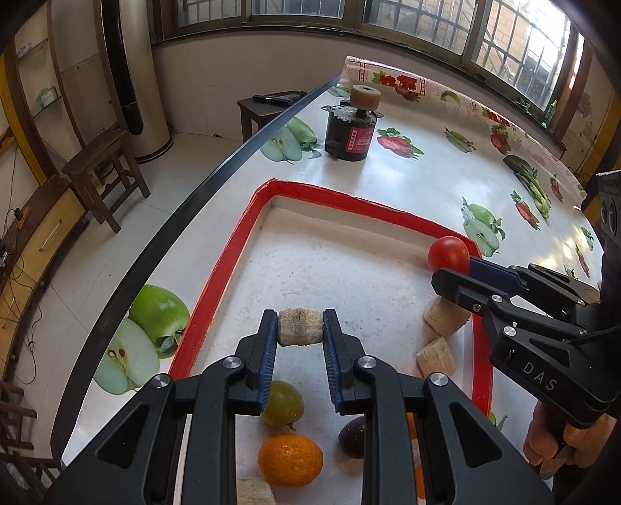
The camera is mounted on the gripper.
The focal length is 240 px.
From this vantage point, how far off is the small orange citrus fruit @ (290, 460)? Answer in a sentence.
=> Looking through the camera, the small orange citrus fruit @ (290, 460) is about 3.4 inches away.
What's the camera's distance to the dark purple fruit @ (351, 431)? Answer in a sentence.
=> The camera depth at the dark purple fruit @ (351, 431) is 4.1 inches.
Camera distance of the green grape-like fruit @ (285, 404)? Answer in a sentence.
=> The picture puts the green grape-like fruit @ (285, 404) at a depth of 4.2 inches.
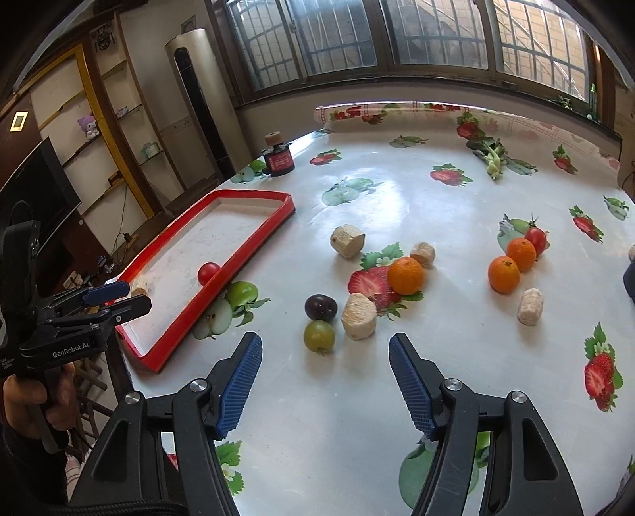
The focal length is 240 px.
From this vantage point, how far off is pixel (293, 275)? Answer in a sentence.
=> Looking through the camera, pixel (293, 275) is about 10.7 inches away.
What's the camera's distance to the dark plum @ (320, 307)? Answer in a sentence.
=> The camera depth at the dark plum @ (320, 307) is 8.1 inches.
Camera distance of the beige chunk @ (358, 316)? Answer in a sentence.
=> The picture puts the beige chunk @ (358, 316) at a depth of 7.2 inches.
